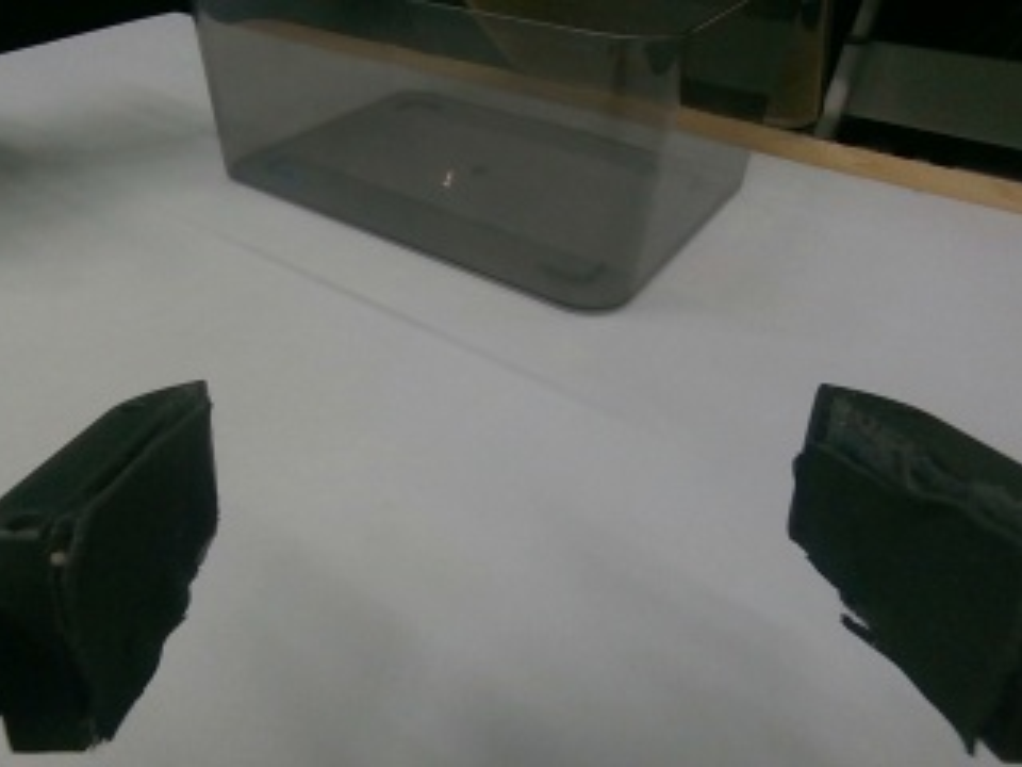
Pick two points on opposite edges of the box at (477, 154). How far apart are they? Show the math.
Actual span ≈ 24.6 cm
Edges: (225, 154), (745, 154)
Apparent span = 745 − 225 = 520 px
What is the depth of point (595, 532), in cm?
18.9
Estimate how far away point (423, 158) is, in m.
0.268
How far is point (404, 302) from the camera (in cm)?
27.1
